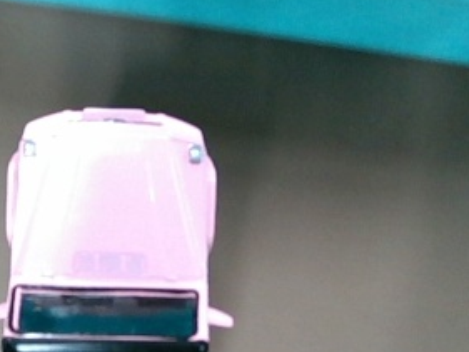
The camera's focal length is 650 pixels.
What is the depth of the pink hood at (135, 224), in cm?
15.9
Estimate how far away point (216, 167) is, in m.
0.273
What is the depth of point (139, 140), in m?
0.154
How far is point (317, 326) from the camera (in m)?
0.279
